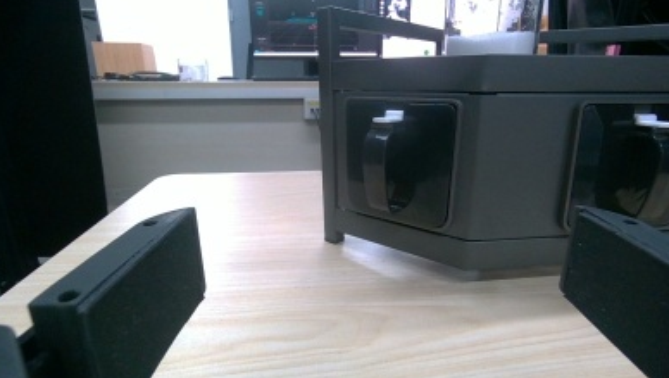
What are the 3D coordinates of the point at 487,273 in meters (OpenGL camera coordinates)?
(0.089, -0.049, -0.216)

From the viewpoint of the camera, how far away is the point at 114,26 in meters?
3.381

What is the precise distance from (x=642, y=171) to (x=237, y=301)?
213mm

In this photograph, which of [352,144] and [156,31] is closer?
[352,144]

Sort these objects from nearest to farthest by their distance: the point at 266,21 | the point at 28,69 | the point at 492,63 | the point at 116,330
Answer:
the point at 116,330
the point at 492,63
the point at 28,69
the point at 266,21

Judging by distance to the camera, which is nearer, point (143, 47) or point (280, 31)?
point (280, 31)

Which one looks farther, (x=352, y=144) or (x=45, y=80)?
(x=45, y=80)

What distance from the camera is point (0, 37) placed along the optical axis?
3.323ft

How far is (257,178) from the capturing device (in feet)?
1.455

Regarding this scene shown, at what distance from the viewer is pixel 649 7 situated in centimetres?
128.3

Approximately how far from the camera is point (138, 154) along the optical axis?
5.119 ft

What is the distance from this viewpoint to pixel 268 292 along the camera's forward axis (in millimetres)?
199

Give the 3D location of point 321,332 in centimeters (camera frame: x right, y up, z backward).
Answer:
(-0.6, -6.4, -16.6)

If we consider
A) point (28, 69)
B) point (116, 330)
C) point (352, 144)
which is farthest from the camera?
point (28, 69)

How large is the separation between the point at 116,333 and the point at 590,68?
0.707 ft

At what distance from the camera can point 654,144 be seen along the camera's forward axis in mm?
174

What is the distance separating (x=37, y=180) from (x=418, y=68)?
131.4cm

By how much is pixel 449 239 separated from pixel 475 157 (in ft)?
0.149

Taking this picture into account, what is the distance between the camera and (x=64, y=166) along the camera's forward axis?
1174mm

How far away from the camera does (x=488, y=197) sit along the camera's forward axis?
186 millimetres

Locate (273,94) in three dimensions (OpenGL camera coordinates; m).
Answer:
(-0.250, 0.390, -1.557)

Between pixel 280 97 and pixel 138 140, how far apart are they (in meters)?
0.599

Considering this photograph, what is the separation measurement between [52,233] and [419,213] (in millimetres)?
1355
